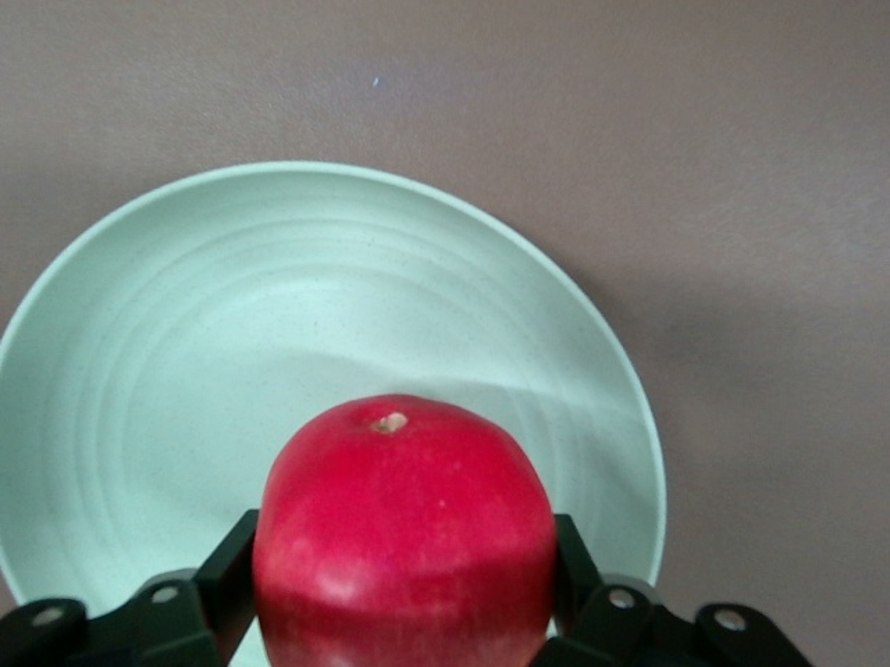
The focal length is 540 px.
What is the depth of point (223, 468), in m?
0.192
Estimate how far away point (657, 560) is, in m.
0.168
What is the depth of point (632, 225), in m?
0.173
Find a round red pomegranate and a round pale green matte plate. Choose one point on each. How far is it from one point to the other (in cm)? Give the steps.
Round red pomegranate: at (406, 545), depth: about 10.7 cm
Round pale green matte plate: at (252, 298), depth: about 17.9 cm
Difference in the image plane: about 7.9 cm
Depth difference = 17.9 - 10.7 = 7.2 cm
Distance = sqrt(difference in the image plane^2 + depth difference^2) = sqrt(7.9^2 + 7.2^2) = 10.7 cm
